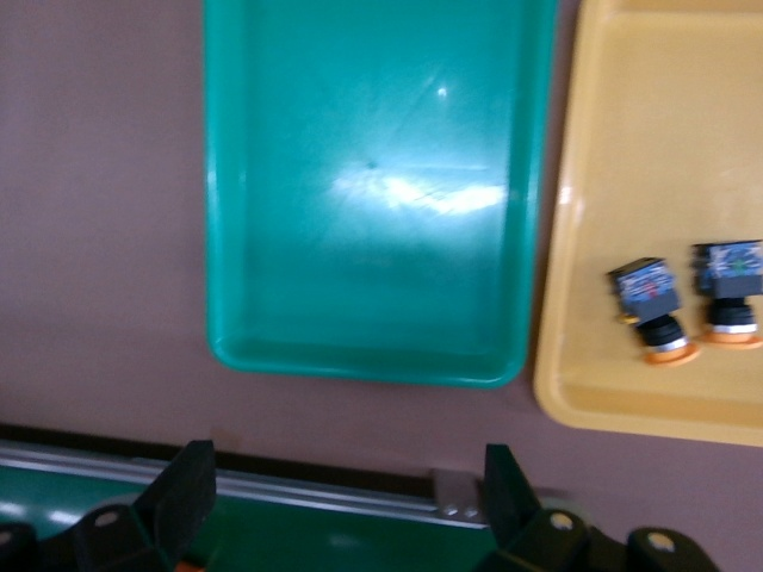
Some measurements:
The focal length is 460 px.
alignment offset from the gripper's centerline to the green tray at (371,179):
Right: 0.3cm, up: 12.1cm
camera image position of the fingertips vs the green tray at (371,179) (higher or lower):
Lower
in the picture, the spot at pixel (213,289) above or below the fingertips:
Above
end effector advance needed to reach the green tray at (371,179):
21.5cm
